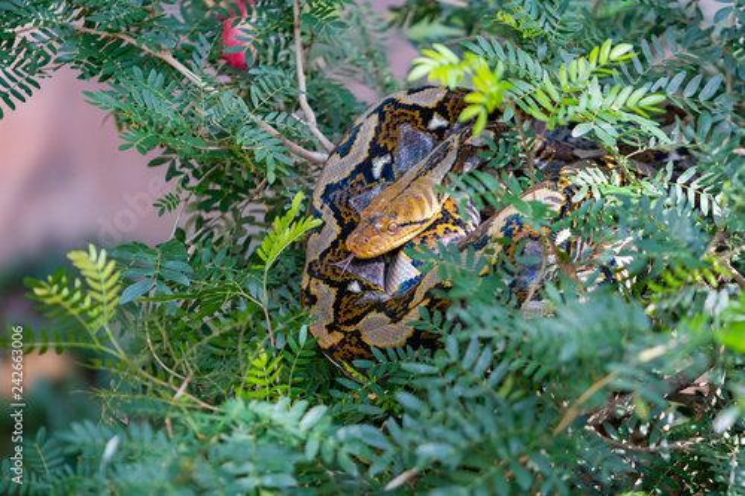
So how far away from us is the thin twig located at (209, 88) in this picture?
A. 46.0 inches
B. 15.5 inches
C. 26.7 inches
C.
